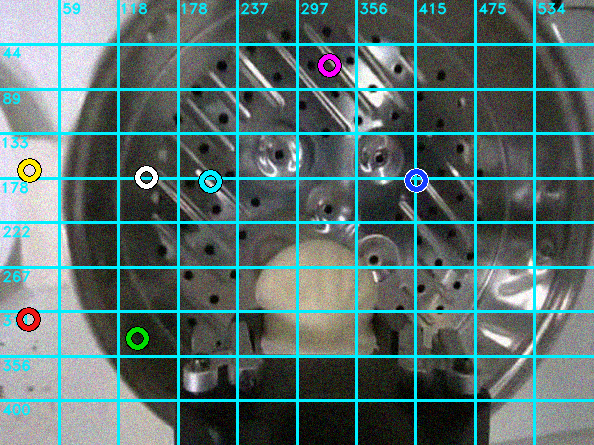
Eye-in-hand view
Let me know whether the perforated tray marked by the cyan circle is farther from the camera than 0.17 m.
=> Yes.
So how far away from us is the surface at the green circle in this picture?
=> 0.246 m.
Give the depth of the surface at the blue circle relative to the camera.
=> 0.280 m.
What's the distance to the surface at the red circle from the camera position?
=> 0.395 m.
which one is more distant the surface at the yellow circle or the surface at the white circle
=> The surface at the white circle.
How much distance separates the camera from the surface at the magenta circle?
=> 0.263 m.
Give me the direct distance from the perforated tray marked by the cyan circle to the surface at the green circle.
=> 0.108 m.
